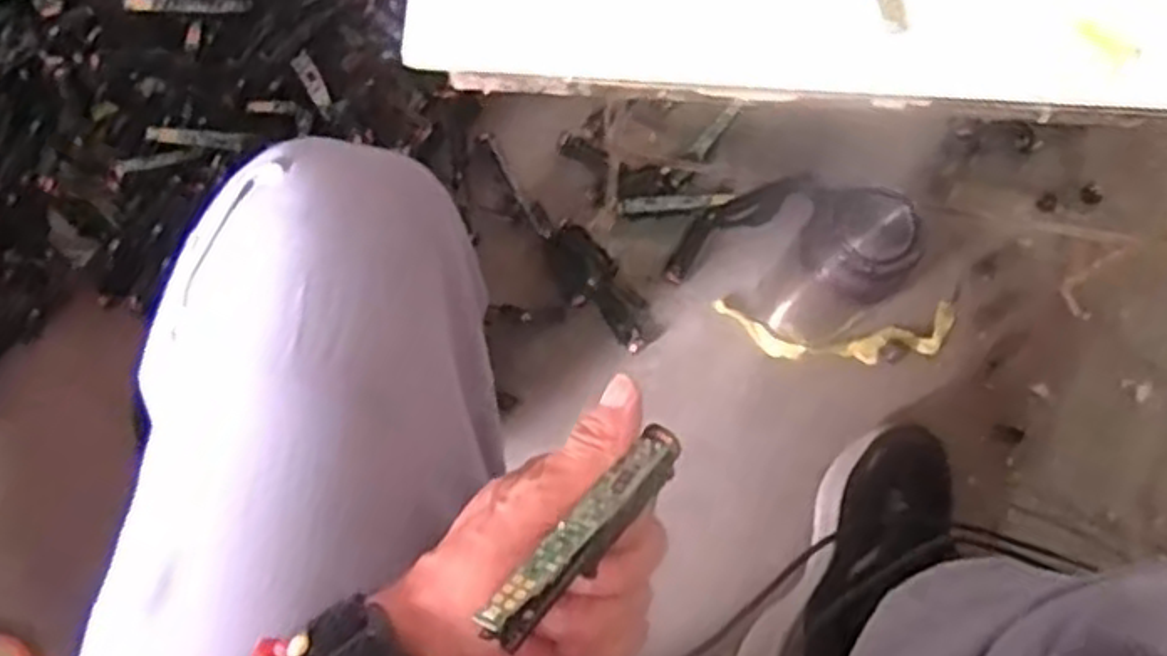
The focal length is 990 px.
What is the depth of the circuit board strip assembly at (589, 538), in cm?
34.2
